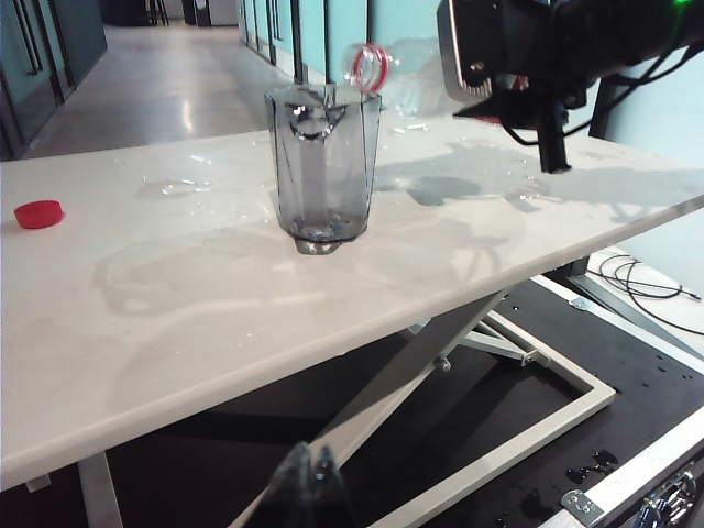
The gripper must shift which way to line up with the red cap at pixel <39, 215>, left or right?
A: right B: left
B
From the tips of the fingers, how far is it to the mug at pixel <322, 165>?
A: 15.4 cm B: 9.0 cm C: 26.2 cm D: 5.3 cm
C
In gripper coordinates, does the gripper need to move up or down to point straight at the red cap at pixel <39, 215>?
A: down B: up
A
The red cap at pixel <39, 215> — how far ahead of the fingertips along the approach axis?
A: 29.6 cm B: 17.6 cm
A
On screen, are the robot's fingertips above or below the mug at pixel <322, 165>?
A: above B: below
B
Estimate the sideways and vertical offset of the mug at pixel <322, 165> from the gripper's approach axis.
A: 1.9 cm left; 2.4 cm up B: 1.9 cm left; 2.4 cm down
B
